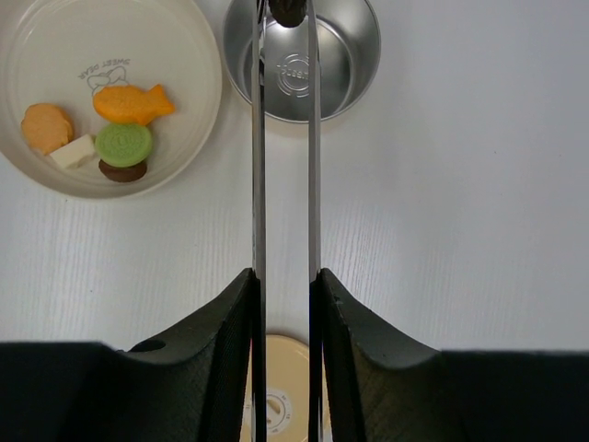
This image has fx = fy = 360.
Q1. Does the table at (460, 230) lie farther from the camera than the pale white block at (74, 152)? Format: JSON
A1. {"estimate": true}

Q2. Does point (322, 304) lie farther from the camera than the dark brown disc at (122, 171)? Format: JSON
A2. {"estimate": false}

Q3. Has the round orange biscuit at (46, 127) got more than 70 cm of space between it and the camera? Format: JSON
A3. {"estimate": false}

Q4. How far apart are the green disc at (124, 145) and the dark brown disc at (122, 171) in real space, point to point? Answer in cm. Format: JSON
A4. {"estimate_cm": 2.2}

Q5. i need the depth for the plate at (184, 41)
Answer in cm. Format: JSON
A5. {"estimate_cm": 30.5}

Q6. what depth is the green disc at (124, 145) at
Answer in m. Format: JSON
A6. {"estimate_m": 0.292}

